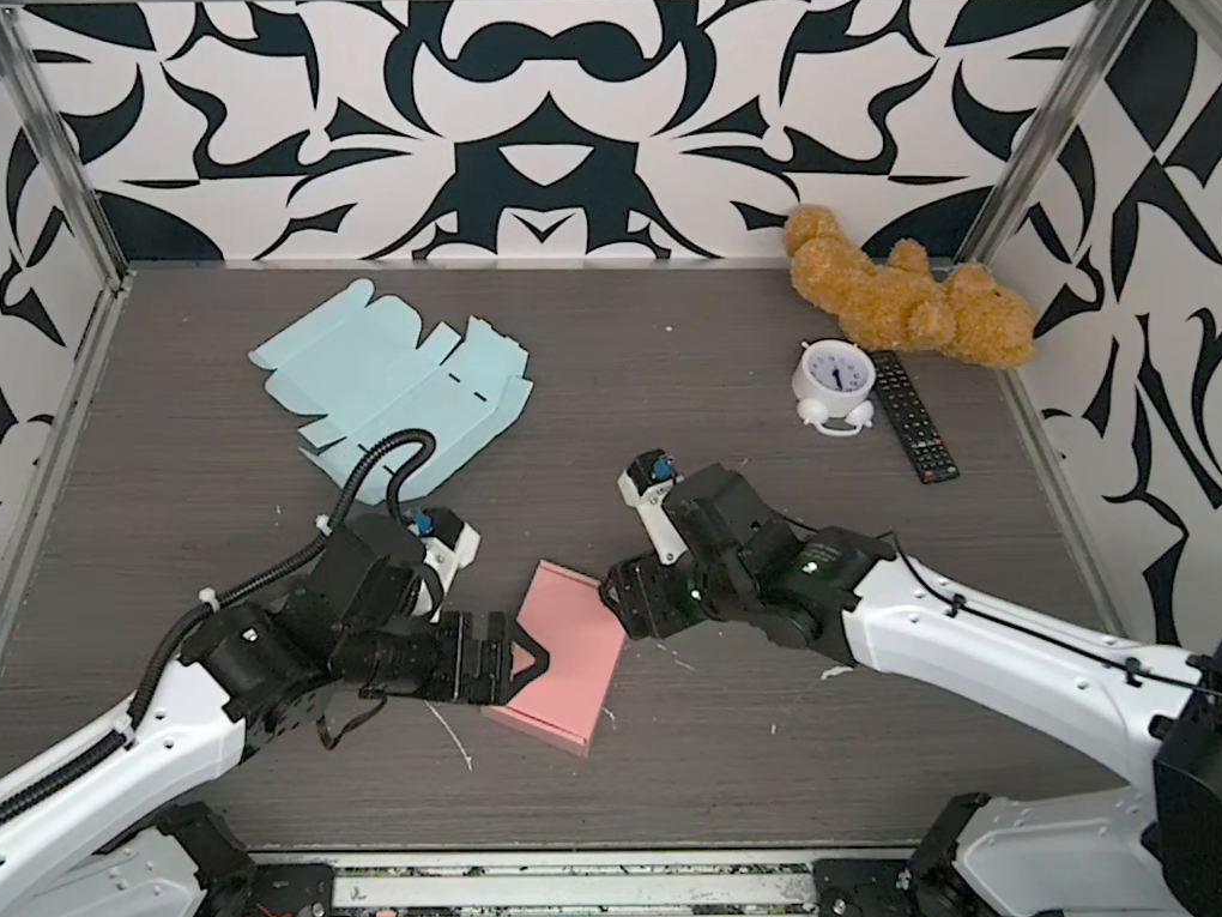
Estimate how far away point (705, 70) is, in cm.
105.6
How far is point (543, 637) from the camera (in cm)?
87.4
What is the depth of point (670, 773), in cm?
83.5
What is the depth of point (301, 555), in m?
0.620
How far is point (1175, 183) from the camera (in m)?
0.919
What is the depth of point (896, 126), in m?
1.131
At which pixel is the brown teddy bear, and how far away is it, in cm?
(900, 300), 108.8 cm
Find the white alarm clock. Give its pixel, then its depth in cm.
(834, 378), 109.0 cm
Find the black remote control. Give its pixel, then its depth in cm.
(931, 458), 103.8 cm
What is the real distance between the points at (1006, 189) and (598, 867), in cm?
95.0
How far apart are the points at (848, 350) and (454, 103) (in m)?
0.568
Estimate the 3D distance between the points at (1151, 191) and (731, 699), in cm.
68.7
